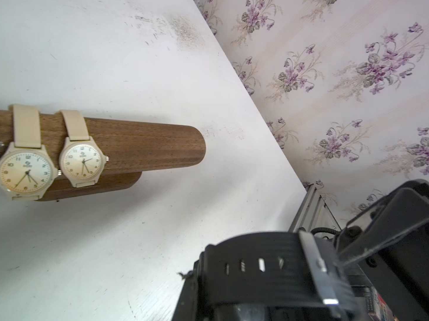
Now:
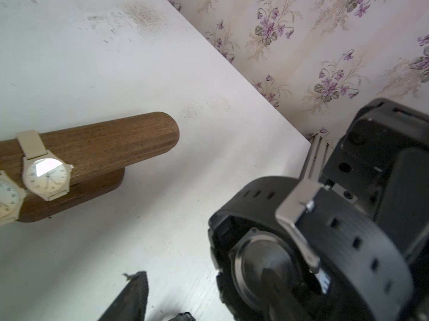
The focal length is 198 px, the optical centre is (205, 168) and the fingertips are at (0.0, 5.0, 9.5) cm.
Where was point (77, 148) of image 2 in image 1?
[115, 142]
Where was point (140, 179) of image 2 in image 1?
[151, 185]
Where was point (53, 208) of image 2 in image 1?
[66, 193]
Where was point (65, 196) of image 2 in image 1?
[89, 185]
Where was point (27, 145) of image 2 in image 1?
[72, 126]
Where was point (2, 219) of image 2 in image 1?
[27, 195]
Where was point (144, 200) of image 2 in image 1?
[152, 207]
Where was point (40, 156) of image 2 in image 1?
[82, 140]
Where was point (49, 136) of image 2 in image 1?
[92, 122]
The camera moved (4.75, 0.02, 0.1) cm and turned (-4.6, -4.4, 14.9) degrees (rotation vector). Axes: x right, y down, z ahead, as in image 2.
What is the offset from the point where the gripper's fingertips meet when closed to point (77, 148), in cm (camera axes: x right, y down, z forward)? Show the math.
Same point in image 1: (115, 142)
Lens distortion: small
With the camera's turn undone = (115, 142) rotated by (4.6, 4.4, -14.9) degrees = (126, 149)
Shift in x = 126 - 77 = 49 px
Pixels from centre = 126 - 205 = -79 px
Depth = (focal length × move right - pixels from centre × move ahead) / shift = (198 × 4.75 - (-79) × 0.1) / 49 = (940.5 - (-7.9)) / 49 = 948.4 / 49 = 19.4 cm
Right of the camera ≈ -12.6 cm
Down from the camera ≈ -1.8 cm
Offset = (right, down, depth) - fingertips = (-12.6, -1.8, 19.4) - (0.0, 5.0, 9.5) = (-12.6, -6.8, 9.9) cm
Between the fingers? no
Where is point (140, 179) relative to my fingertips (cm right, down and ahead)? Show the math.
Same point in image 1: (151, 185)
Lens distortion: small
With the camera's turn undone = (151, 185) rotated by (4.6, 4.4, -14.9) degrees = (171, 180)
Shift in x = 171 - 140 = 31 px
Pixels from centre = 171 - 205 = -34 px
Depth = (focal length × move right - pixels from centre × move ahead) / shift = (198 × 4.75 - (-34) × 0.1) / 31 = (940.5 - (-3.4)) / 31 = 943.9 / 31 = 30.4 cm
Right of the camera = (x - centre x) × depth / focal length = (140 - 205) × 30.4 / 198 = -10.0 cm
Down from the camera = (y - centre y) × depth / focal length = (179 - 168) × 30.4 / 198 = 1.7 cm
Offset = (right, down, depth) - fingertips = (-10.0, 1.7, 30.4) - (0.0, 5.0, 9.5) = (-10.0, -3.3, 20.9) cm
Between the fingers? no
